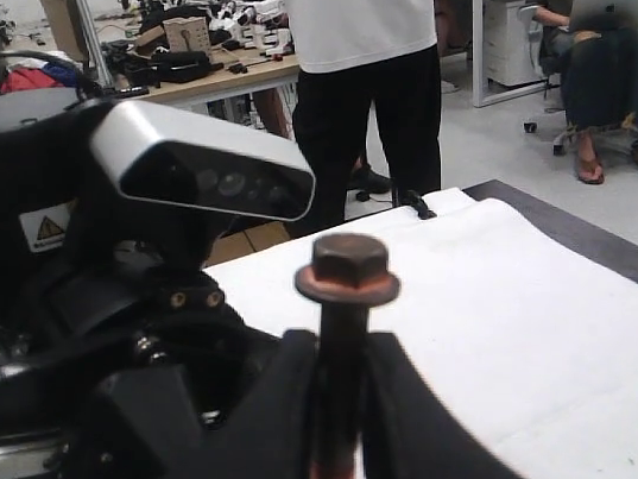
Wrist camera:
Tell me the distance from the viewpoint to the spot at pixel (131, 298).
~192 mm
The spot at pixel (612, 340) and the spot at pixel (285, 20): which one is nearer to the camera?
the spot at pixel (612, 340)
distance from camera to the spot at pixel (391, 171)?
~1649 mm
I'd like to know which is nearer the camera: the spot at pixel (607, 415) or the spot at pixel (6, 378).
the spot at pixel (6, 378)
If you measured straight from the spot at pixel (6, 378) to the spot at pixel (391, 171) with a ruler, what would you get?
~1531 mm
How far back from the lens is the spot at pixel (621, 52)?
~2193 mm
